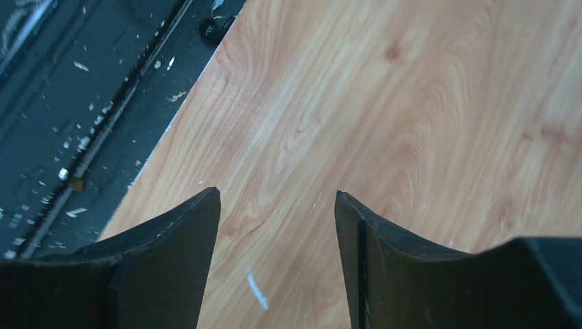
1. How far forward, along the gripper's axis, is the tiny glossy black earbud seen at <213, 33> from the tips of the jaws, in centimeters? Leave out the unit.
13.7
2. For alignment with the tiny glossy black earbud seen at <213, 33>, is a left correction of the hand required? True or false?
True.
